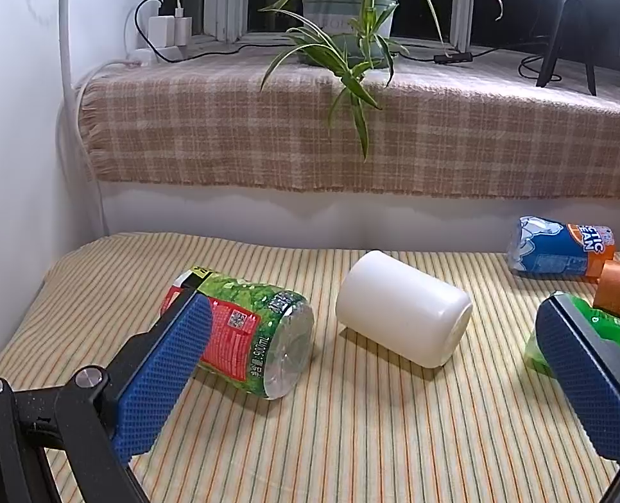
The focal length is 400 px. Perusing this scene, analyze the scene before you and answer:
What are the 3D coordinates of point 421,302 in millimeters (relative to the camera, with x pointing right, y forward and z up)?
(80, 280, -39)

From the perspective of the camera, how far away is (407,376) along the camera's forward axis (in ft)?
0.979

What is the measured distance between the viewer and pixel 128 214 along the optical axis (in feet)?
1.644

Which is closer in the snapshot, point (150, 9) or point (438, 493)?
point (438, 493)

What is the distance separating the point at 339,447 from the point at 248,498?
0.072 m

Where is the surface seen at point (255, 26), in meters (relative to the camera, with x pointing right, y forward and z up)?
(-0.181, 1.024, 0.650)

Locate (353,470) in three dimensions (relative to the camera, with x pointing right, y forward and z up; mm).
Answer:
(23, 232, -146)

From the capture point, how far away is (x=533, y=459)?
0.715ft

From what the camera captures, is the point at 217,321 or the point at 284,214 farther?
the point at 284,214

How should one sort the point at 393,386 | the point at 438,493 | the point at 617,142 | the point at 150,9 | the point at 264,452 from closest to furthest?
the point at 438,493 → the point at 264,452 → the point at 393,386 → the point at 617,142 → the point at 150,9

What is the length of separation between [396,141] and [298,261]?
6.73 inches

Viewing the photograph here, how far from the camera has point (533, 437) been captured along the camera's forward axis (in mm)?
233

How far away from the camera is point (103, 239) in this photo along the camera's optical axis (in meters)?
0.469

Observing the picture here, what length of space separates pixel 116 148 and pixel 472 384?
467 millimetres

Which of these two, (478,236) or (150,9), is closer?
(478,236)

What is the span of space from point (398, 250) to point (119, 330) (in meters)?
0.335

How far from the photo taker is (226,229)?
49.5cm

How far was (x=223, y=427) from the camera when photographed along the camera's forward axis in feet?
0.852

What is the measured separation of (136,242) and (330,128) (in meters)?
0.274

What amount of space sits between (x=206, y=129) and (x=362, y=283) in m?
0.256

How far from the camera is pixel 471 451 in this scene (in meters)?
0.234

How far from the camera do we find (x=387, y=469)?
9.08 inches

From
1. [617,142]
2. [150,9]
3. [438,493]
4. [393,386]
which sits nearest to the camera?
[438,493]
